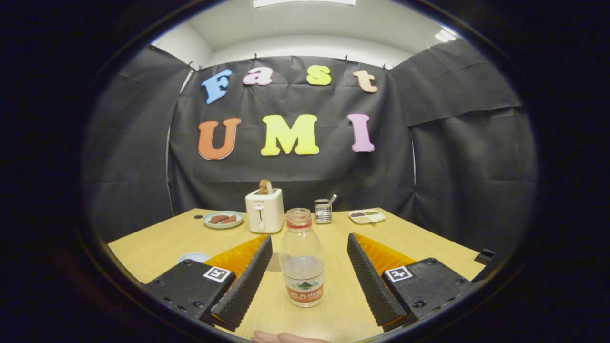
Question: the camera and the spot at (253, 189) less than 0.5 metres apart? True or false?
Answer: false

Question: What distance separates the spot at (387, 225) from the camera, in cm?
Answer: Estimated at 51.0 centimetres.

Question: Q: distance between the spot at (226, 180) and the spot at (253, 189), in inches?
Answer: Roughly 7.3 inches.

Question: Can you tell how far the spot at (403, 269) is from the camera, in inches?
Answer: The depth is 2.5 inches.

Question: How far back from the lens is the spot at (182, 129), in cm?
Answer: It's about 81.1 centimetres away.

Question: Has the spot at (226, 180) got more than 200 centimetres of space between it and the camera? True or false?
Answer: false

